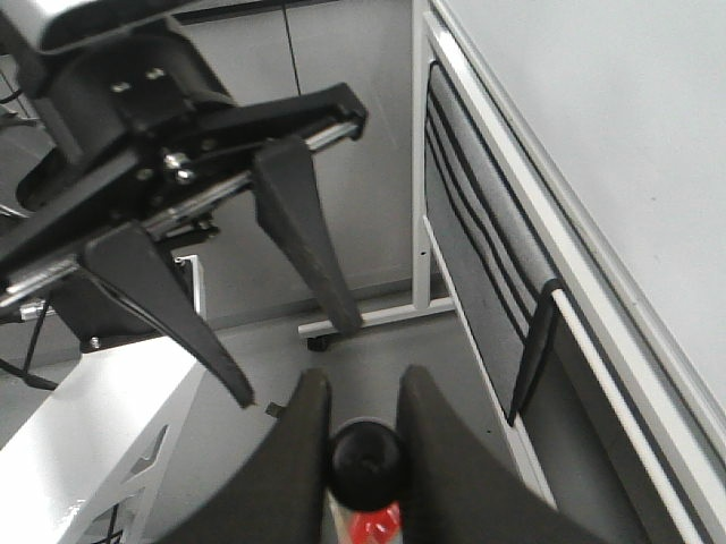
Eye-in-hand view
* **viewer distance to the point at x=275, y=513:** 2.6 inches
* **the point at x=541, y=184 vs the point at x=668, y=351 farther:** the point at x=541, y=184
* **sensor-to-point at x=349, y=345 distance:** 50.1 inches
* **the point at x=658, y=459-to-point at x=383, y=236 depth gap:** 28.4 inches
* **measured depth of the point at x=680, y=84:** 11.1 inches
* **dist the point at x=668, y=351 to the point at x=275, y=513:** 12.7 inches
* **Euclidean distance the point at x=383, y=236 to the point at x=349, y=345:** 12.0 inches
